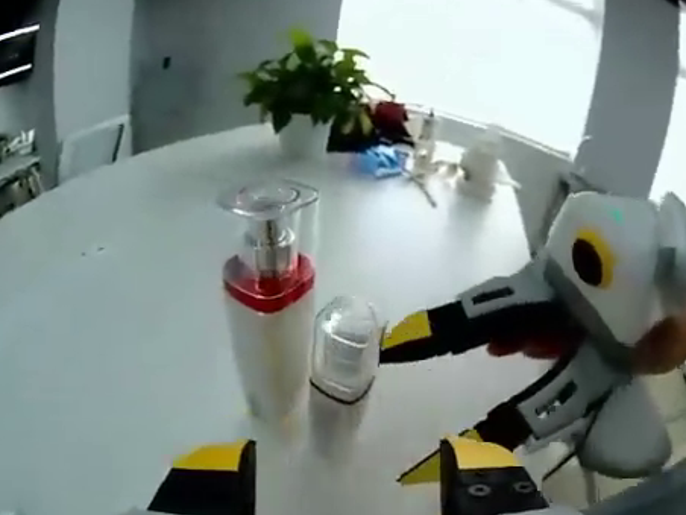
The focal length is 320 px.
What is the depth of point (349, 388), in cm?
14.7
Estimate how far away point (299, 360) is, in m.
0.17
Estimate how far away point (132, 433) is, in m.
0.19
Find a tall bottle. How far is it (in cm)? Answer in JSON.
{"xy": [270, 266], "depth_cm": 13.7}
